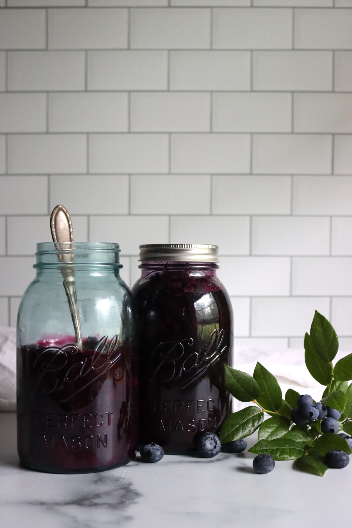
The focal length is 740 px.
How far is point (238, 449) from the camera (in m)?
0.816
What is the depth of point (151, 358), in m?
0.790
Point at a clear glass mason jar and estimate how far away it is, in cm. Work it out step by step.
Location: (71, 375)
Edges: (75, 472), (78, 242)
Size in the image = √((78 − 75)² + (472 − 242)²) = 230 px
True size ≈ 23.1 cm
Distance = focal length × true size / size in the image = 740 × 23.1 / 230 = 74.3 cm
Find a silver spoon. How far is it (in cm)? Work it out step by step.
Location: (67, 272)
Edges: (57, 205), (80, 350)
Size in the image = √((80 − 57)² + (350 − 205)²) = 147 px
True size ≈ 15.0 cm
Distance = focal length × true size / size in the image = 740 × 15.0 / 147 = 75.5 cm
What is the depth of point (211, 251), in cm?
81.2
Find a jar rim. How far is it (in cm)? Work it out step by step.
Location: (75, 247)
Edges: (36, 248), (119, 246)
Size in the image = √((119 − 36)² + (248 − 246)²) = 83 px
True size ≈ 8.4 cm
Distance = focal length × true size / size in the image = 740 × 8.4 / 83 = 74.9 cm
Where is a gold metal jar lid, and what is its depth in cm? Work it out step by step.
Location: (179, 252)
Edges: (139, 251), (217, 253)
Size in the image = √((217 − 139)² + (253 − 251)²) = 78 px
True size ≈ 8.4 cm
Distance = focal length × true size / size in the image = 740 × 8.4 / 78 = 79.7 cm
